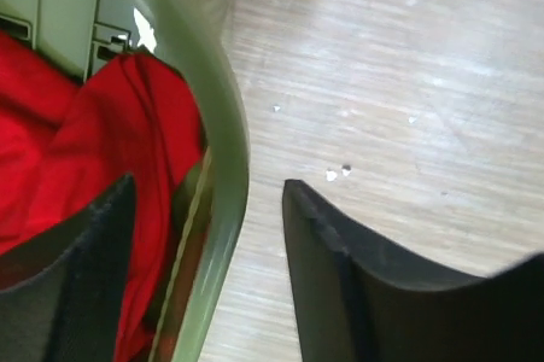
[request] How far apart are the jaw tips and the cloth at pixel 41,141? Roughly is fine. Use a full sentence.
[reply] The Euclidean distance from the gripper fingertips to the cloth at pixel 41,141 is 16 cm.
